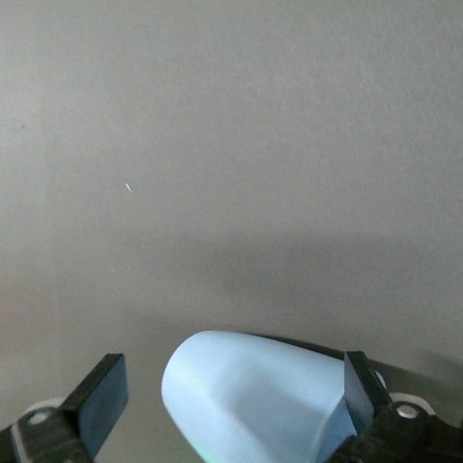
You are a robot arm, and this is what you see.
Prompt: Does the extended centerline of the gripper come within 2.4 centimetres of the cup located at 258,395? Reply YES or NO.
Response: YES

